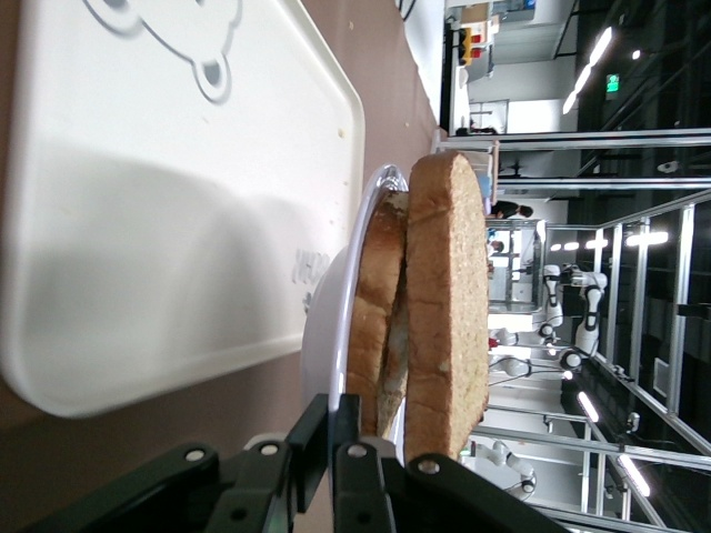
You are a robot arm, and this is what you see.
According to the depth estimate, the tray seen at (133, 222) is 19.3 cm from the camera.
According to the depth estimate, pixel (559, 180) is 184.6 cm from the camera.
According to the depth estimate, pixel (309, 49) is 36.7 cm from the camera.
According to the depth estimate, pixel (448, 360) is 17.0 cm from the camera.
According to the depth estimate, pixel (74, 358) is 16.7 cm from the camera.
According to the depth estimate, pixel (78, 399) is 16.7 cm from the camera.
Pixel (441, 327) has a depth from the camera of 17.2 cm.
